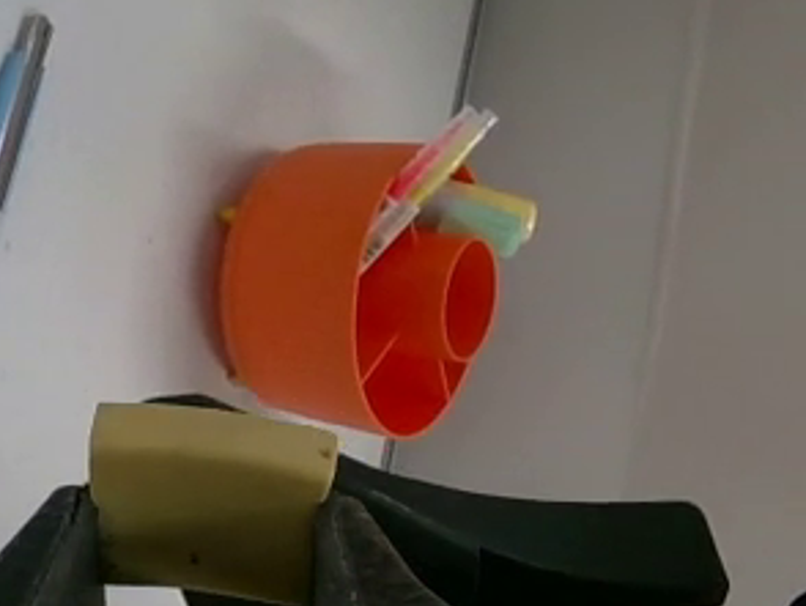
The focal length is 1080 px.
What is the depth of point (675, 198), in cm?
75.1
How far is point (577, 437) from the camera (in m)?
0.764
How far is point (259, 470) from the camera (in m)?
0.142
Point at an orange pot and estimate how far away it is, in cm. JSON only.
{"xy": [300, 286], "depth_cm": 50.2}
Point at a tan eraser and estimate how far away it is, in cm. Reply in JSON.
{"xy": [209, 497], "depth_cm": 14.3}
